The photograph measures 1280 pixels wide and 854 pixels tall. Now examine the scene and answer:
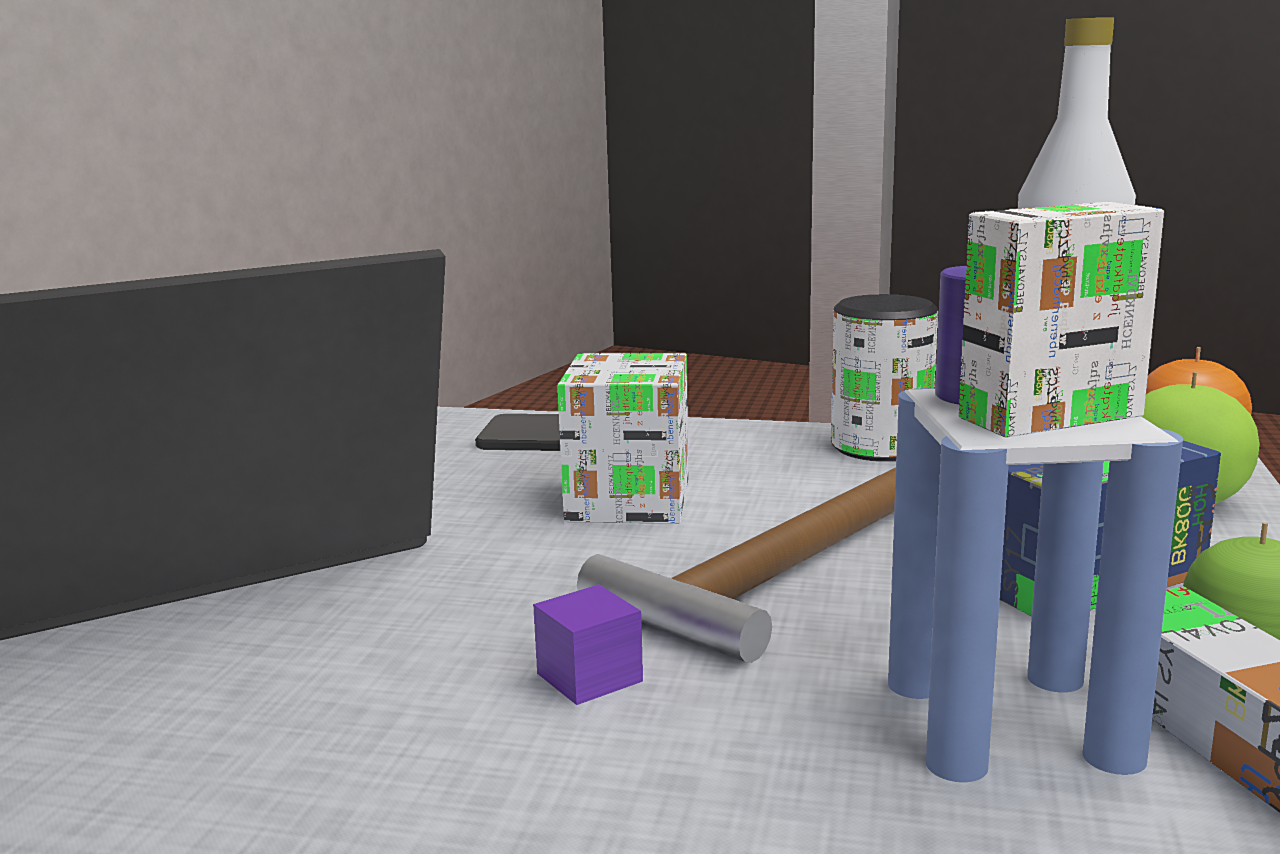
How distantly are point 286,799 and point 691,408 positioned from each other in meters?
3.485

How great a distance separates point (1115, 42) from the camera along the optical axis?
366.0 centimetres

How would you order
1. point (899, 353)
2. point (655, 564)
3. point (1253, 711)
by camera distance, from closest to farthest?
point (1253, 711), point (655, 564), point (899, 353)

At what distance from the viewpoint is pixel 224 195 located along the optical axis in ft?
10.065

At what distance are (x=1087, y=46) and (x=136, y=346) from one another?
61.3 centimetres

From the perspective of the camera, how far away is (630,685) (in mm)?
570

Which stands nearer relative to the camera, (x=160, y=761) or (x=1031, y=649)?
(x=160, y=761)

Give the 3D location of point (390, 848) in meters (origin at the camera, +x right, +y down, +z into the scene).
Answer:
(-0.095, 0.160, 0.457)

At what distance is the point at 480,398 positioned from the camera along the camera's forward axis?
4.121 m

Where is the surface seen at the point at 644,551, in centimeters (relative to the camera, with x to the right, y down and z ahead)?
(0.3, 7.5, 72.5)

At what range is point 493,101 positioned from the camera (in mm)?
3982

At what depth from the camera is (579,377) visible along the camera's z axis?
0.761 meters

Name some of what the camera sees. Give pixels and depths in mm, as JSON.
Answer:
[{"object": "can", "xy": [878, 368], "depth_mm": 849}]

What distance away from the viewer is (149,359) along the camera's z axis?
0.586 metres

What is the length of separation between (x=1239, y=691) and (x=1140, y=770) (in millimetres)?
51

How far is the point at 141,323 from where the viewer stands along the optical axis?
0.574m

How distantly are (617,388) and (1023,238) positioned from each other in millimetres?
345

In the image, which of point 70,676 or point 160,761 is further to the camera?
point 70,676
